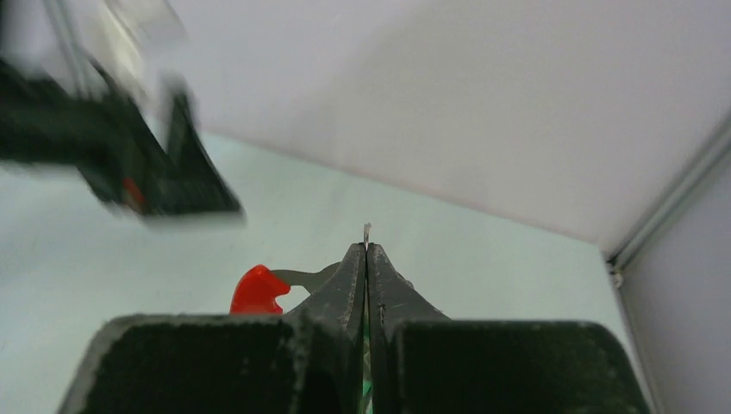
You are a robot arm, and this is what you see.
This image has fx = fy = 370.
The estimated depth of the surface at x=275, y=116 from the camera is 747mm.
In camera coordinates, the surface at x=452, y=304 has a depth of 550mm.
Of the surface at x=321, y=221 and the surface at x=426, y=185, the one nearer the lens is the surface at x=321, y=221.
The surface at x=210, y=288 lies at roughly 510mm from the camera.
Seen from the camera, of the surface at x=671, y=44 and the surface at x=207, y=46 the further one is the surface at x=207, y=46.
